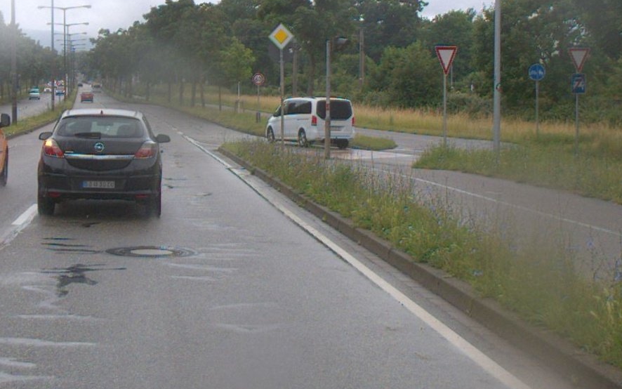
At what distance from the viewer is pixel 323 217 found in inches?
630

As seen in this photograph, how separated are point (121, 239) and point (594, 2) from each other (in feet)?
81.7

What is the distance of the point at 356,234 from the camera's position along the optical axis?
13.9m

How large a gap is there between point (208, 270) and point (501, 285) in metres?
2.97

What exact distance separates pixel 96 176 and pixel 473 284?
250 inches

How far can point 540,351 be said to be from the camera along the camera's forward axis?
7541mm

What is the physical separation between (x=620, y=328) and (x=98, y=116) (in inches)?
360

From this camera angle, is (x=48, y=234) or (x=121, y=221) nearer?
(x=48, y=234)

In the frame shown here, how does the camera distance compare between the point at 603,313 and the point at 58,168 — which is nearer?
the point at 603,313

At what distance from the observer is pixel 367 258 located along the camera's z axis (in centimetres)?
1199

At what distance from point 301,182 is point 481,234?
907 cm

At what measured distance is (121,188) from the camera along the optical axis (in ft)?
46.3

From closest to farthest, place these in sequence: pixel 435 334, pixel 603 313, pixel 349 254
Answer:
pixel 603 313
pixel 435 334
pixel 349 254

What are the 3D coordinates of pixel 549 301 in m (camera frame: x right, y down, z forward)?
(1.62, 0.69, 8.06)

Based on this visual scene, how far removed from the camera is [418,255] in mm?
11015

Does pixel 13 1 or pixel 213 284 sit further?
pixel 13 1

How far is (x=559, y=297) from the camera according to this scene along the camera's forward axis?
315 inches

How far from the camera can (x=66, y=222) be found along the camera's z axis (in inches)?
559

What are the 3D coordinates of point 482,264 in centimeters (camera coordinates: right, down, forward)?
(140, 54, 963)

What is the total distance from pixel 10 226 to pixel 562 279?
8.19 metres

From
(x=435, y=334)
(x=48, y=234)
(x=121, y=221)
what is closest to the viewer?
(x=435, y=334)

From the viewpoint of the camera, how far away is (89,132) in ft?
46.5

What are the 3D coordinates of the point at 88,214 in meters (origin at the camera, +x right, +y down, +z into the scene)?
(-2.82, 0.25, 14.27)
